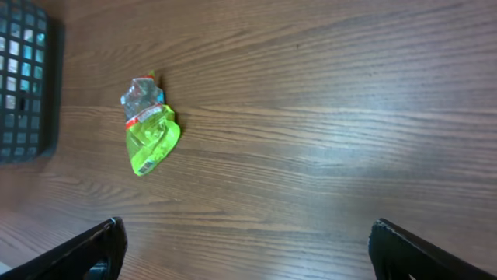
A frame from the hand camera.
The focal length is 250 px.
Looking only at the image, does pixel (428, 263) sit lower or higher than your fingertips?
lower

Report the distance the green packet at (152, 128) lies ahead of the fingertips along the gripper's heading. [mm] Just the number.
307

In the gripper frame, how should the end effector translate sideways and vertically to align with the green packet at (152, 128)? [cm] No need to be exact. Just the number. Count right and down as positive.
(-16, 8)

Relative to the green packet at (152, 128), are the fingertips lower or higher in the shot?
lower

